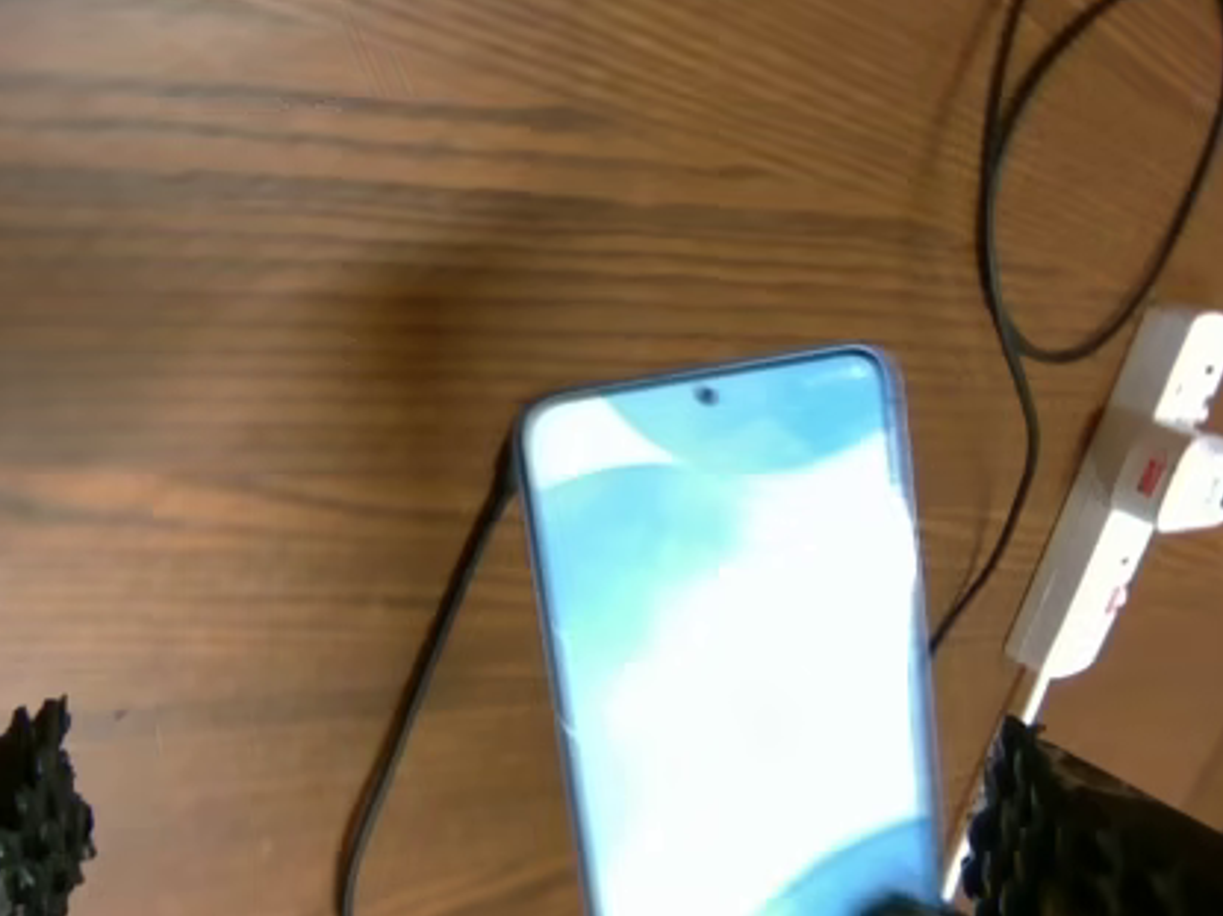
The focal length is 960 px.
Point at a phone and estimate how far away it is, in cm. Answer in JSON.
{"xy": [717, 478], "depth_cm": 18.2}
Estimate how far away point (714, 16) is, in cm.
28.7
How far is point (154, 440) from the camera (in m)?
0.249
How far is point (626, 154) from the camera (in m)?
0.289
